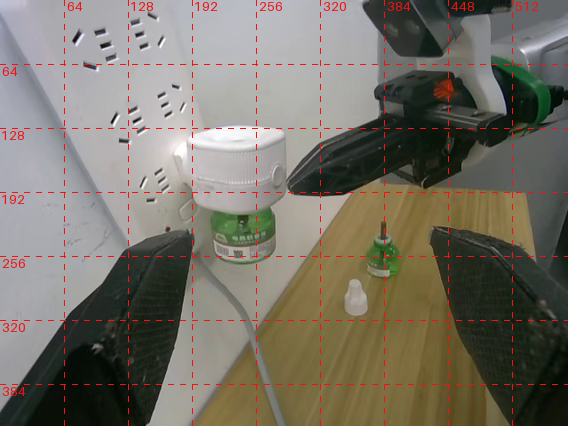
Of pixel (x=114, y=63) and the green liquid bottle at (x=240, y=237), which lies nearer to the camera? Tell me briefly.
Pixel (x=114, y=63).
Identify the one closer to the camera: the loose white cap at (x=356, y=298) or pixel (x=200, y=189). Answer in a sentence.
Pixel (x=200, y=189) is in front.
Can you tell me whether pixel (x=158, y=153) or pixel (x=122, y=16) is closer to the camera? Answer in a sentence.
Pixel (x=122, y=16) is the nearer one.
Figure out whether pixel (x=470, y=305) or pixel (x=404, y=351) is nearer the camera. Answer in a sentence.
Pixel (x=470, y=305) is closer.
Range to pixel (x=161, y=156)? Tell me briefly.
About 8.7 inches from the camera.
